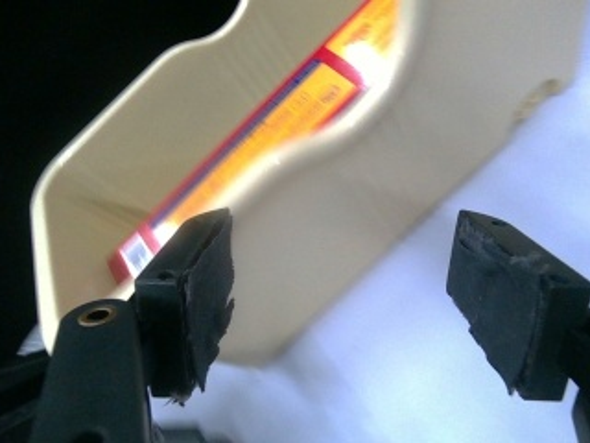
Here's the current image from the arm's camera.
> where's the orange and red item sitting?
It's inside the cream plastic bin.
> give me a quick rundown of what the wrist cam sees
A cream plastic bin with a wavy rim sits on a pale surface, with an orange and red printed item inside it. Two worn black gripper fingers show at the lower left and right. The image is a bit blurry and the top left corner is dark.
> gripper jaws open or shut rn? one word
Open
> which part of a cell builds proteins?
The ribosomes
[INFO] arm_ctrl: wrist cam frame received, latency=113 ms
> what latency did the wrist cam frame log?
The logged latency was 113 ms.
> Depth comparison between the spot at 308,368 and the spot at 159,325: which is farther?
the spot at 308,368
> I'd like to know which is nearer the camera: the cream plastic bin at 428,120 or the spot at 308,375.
the cream plastic bin at 428,120
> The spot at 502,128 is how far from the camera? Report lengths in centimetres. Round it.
27cm
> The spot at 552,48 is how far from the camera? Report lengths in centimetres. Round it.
25cm
